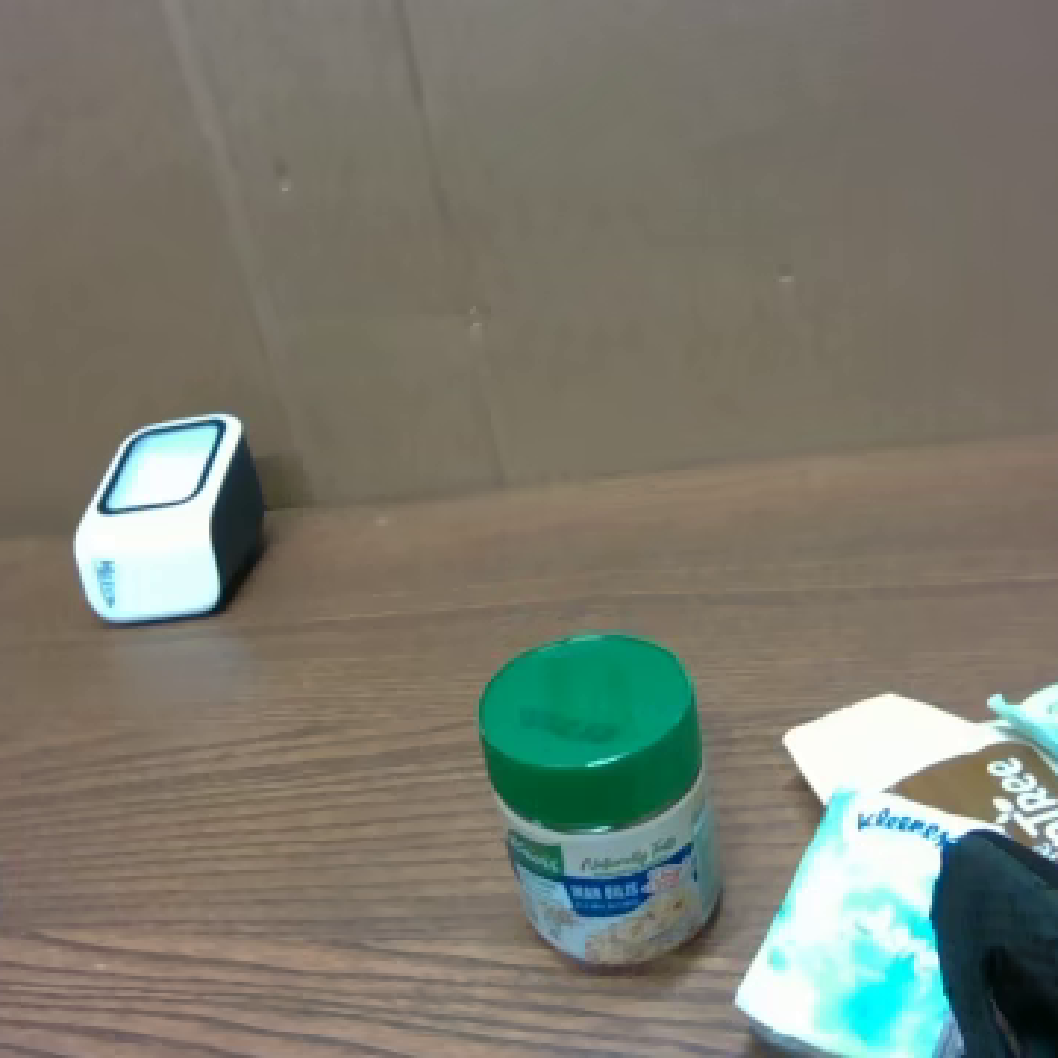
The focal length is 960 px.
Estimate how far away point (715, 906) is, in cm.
30.9
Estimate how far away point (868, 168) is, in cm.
52.6
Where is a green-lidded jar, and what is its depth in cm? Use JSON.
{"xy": [586, 709], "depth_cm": 28.0}
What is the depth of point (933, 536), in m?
0.49
